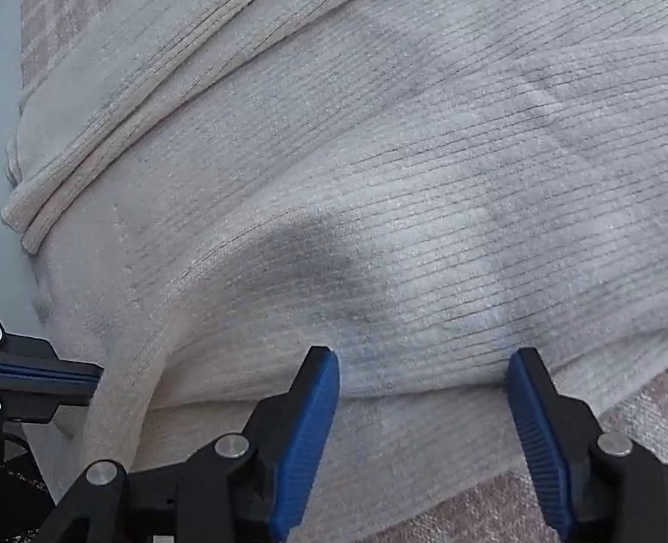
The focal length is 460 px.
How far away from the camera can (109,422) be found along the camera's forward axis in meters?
0.15

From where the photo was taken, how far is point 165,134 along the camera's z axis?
0.18 m

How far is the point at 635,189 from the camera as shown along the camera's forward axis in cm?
11.5

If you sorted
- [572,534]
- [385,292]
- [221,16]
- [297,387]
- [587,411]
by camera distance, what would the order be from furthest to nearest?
[221,16] > [385,292] > [297,387] > [587,411] > [572,534]

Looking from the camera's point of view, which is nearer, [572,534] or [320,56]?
[572,534]

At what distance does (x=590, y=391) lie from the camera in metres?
0.12

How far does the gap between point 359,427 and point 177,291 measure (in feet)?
0.24

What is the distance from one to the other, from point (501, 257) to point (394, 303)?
3.4 centimetres

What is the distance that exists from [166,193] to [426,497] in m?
0.15

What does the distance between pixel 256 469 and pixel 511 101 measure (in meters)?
0.13

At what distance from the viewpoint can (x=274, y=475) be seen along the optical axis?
0.255ft

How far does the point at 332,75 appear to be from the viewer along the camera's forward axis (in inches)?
6.23

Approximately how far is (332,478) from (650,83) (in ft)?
0.56

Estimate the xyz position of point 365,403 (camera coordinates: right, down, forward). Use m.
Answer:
(0.009, 0.041, 0.140)

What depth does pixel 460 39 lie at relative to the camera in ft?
0.47

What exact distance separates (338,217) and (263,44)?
90 mm

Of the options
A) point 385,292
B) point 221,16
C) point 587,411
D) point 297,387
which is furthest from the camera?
point 221,16

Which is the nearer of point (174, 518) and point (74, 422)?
point (174, 518)

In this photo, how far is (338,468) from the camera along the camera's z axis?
0.14m

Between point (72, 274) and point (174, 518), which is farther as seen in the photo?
point (72, 274)

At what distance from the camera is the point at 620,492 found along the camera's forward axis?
0.190 feet

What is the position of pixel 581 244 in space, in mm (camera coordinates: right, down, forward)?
(71, -7, 118)

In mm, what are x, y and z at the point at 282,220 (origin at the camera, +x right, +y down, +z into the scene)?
(-16, -15, 138)
